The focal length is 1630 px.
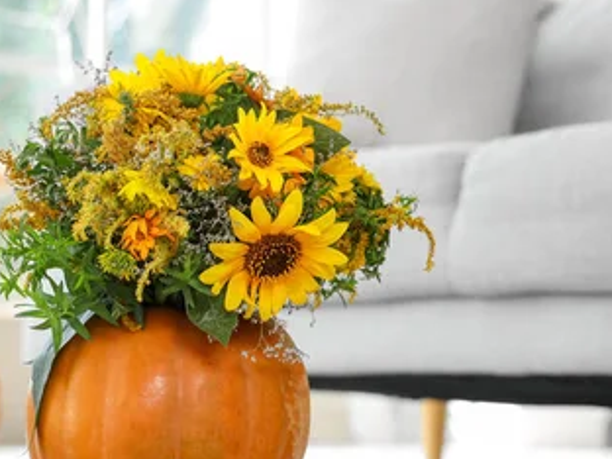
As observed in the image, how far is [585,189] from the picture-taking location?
2.27 meters

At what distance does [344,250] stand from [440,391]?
1314 millimetres

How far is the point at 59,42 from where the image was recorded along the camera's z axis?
15.2 ft

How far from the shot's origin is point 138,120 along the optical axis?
1.36 m

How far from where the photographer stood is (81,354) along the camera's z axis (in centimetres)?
138

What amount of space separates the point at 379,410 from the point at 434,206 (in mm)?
2293

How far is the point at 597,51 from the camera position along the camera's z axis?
3201mm

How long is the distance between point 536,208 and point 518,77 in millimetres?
949

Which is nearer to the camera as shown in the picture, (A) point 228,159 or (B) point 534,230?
(A) point 228,159

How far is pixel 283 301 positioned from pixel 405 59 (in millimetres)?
1965

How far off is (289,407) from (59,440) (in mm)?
194

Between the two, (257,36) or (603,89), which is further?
(257,36)

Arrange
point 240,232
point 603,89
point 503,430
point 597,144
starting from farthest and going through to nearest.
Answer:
point 503,430 → point 603,89 → point 597,144 → point 240,232

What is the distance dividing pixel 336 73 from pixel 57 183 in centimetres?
192

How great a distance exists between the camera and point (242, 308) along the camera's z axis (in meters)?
1.36

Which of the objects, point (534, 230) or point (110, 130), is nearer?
point (110, 130)

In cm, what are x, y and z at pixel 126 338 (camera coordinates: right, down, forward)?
(-15, 9, 137)

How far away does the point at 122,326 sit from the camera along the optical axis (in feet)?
4.53

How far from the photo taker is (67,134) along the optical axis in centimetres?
139

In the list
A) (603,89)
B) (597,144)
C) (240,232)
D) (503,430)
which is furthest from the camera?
(503,430)

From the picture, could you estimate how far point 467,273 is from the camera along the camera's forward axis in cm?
244

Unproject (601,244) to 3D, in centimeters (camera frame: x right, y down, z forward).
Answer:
(41, 2, 225)

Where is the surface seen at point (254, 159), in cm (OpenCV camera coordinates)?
(-4, -6, 133)
